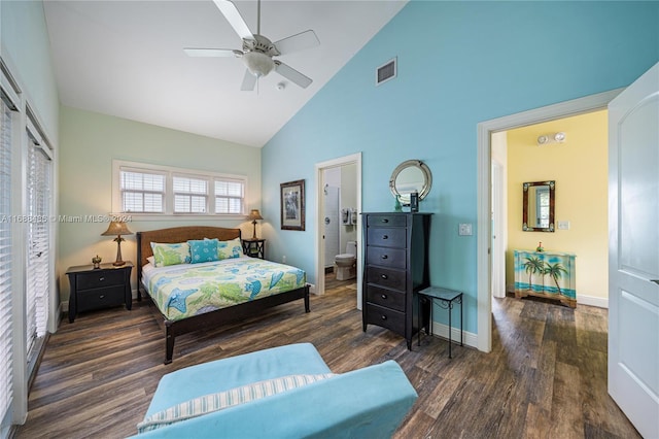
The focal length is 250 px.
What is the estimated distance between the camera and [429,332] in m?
2.78

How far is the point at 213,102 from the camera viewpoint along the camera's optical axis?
383 cm

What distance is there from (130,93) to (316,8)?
2708 millimetres

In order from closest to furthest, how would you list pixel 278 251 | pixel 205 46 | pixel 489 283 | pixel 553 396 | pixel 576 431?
pixel 576 431 → pixel 553 396 → pixel 489 283 → pixel 205 46 → pixel 278 251

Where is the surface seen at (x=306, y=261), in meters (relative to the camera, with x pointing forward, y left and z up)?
(4.42, 0.41, -0.73)

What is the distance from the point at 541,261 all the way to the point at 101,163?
6.65 metres

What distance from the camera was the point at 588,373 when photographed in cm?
204

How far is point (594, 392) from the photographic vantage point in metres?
1.83

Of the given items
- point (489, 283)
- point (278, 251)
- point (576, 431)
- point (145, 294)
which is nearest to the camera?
point (576, 431)

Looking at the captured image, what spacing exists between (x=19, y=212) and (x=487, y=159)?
11.8 ft

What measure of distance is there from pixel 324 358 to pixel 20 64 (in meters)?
3.07

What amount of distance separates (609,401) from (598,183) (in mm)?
2987

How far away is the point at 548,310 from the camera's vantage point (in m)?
3.35

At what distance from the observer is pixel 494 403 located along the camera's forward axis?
5.76 feet

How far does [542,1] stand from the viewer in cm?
210

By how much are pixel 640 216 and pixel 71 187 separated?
5.82 m

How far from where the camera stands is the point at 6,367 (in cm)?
146

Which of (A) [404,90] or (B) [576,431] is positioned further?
(A) [404,90]

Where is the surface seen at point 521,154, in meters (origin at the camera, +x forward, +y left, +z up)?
(4.00, -3.04, 1.04)

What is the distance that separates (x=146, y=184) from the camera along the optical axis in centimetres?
416

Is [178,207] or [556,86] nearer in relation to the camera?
[556,86]

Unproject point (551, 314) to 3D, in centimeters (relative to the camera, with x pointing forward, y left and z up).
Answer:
(321, -282, -121)

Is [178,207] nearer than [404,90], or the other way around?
[404,90]
